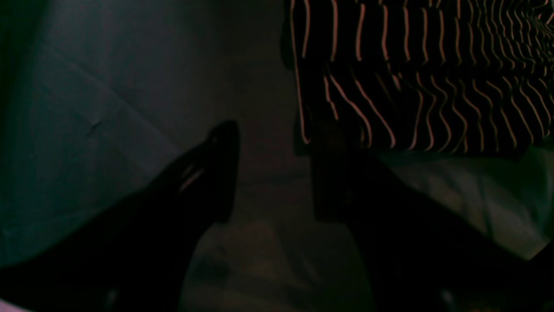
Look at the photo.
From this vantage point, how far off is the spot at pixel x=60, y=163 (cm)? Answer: 15.0
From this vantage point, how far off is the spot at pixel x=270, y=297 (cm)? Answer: 18.8
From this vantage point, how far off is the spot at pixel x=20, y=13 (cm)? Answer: 15.1
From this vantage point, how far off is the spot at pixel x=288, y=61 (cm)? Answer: 21.8
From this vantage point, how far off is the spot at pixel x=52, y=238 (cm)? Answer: 14.5
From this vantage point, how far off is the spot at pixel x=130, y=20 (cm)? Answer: 17.4
